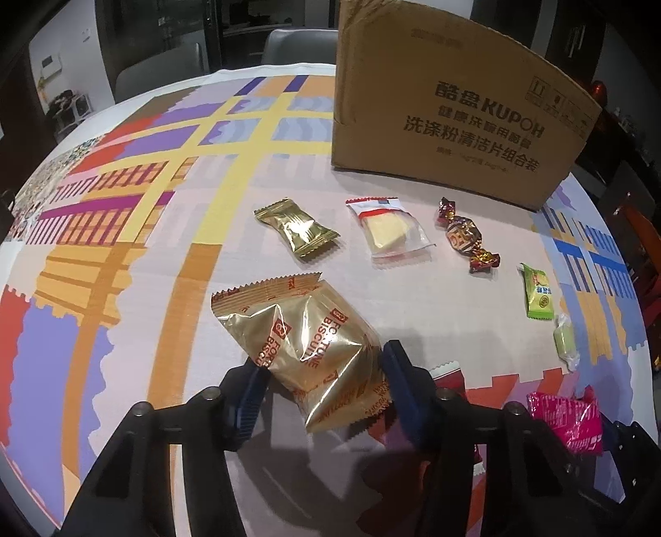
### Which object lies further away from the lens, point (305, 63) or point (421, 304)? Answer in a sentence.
Of point (305, 63) and point (421, 304), the one sitting further away is point (305, 63).

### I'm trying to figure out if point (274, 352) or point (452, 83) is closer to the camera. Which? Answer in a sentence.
When point (274, 352) and point (452, 83) are compared by distance to the camera, the closer is point (274, 352).

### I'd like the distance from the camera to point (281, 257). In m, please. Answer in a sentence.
The depth of point (281, 257) is 0.155 m.

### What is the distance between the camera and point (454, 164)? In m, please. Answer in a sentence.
Point (454, 164) appears at a camera distance of 0.178 m.

